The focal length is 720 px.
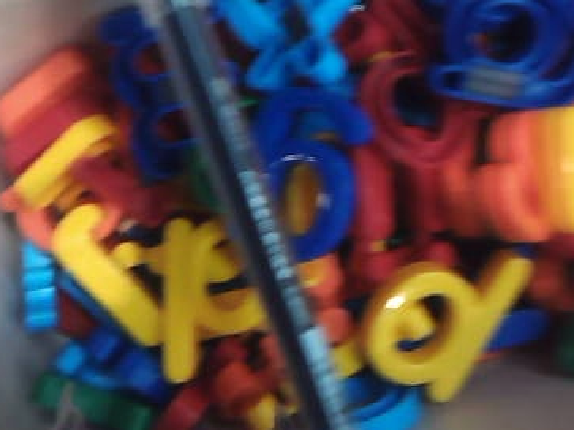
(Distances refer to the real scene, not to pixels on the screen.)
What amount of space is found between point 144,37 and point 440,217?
67 mm

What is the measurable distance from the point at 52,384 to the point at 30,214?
35 mm

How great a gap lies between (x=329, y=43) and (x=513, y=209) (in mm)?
44

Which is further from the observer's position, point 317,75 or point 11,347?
point 11,347

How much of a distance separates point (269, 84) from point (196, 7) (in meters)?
0.029

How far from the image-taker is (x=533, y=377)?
0.149 meters

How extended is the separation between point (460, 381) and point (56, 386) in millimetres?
81

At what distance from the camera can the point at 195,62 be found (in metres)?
0.107

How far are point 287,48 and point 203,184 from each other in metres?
0.031

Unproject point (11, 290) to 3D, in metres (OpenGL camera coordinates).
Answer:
(-0.059, -0.016, -0.154)

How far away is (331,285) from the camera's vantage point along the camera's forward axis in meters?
0.145

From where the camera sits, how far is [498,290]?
142 millimetres

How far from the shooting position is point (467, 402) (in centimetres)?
14.7

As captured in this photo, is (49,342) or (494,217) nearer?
(494,217)

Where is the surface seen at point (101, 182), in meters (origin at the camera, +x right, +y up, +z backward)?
(-0.037, 0.006, -0.143)

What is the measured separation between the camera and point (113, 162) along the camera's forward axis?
144 millimetres

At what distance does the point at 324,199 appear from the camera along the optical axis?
0.428 ft

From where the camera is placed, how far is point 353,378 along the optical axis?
5.87 inches

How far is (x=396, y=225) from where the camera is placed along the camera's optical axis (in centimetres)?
14.9

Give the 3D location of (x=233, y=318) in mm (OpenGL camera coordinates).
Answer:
(-11, -20, -142)
